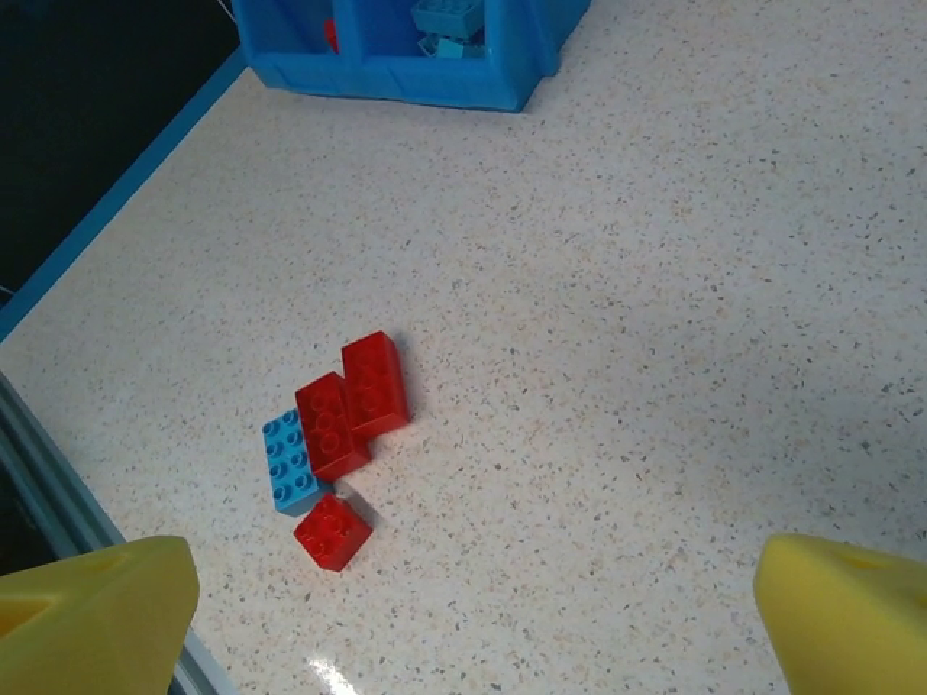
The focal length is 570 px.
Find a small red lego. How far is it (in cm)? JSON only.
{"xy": [333, 532], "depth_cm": 32.0}
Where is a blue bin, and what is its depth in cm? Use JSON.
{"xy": [381, 64], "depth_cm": 46.4}
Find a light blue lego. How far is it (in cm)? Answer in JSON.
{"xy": [297, 491], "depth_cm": 34.7}
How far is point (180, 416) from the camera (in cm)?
44.3
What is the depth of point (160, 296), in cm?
52.7
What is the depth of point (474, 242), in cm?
41.1
